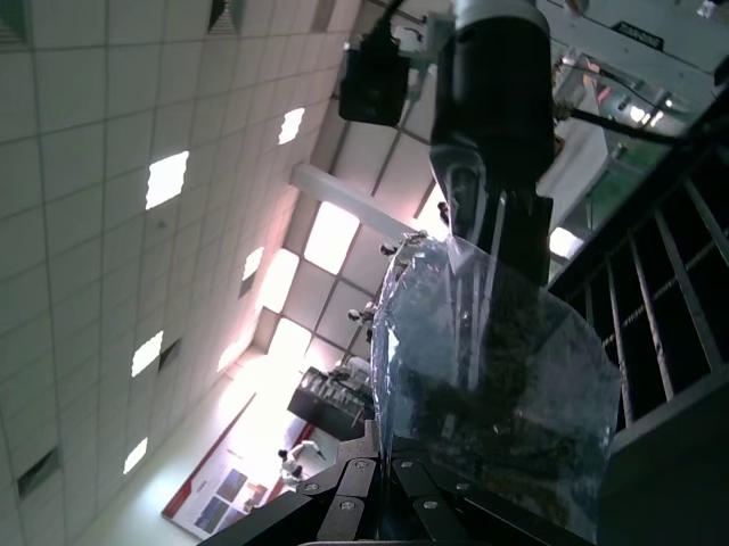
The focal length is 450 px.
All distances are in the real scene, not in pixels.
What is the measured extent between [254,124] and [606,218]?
5.996m

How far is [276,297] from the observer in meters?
9.861

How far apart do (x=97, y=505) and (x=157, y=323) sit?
3.389m

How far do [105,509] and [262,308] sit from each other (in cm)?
462.6

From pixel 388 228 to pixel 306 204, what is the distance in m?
1.906

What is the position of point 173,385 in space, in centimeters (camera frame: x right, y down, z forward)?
(-315.3, 191.5, 746.7)

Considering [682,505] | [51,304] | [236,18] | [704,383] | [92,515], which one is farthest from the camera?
[92,515]

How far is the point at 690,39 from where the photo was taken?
1.526 m

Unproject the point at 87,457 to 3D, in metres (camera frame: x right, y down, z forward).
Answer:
(-3.664, 2.498, 5.903)

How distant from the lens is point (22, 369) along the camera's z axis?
13.275 feet

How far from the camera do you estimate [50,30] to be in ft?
9.439

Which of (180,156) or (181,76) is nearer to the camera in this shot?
(181,76)

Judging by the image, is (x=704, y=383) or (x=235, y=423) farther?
(x=235, y=423)

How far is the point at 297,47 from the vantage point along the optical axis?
19.687 ft

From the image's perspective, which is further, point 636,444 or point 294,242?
point 294,242

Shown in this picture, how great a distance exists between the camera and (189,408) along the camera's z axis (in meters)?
8.702

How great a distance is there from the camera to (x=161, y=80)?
13.051ft

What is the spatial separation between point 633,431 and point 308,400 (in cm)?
934.0

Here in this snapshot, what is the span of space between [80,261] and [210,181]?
6.357 feet

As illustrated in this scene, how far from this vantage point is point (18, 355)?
3927 millimetres

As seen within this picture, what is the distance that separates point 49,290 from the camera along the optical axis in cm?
391.1

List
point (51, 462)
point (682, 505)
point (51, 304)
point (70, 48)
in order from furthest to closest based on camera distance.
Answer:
point (51, 462) > point (51, 304) > point (70, 48) > point (682, 505)

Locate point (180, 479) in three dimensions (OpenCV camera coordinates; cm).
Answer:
(-325.3, 375.1, 796.7)
